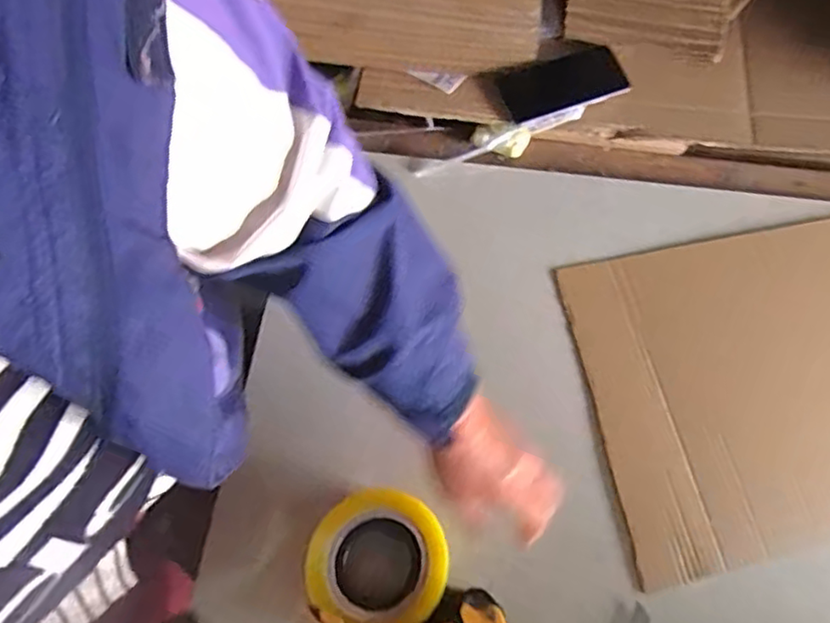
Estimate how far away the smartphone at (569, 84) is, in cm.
82.6
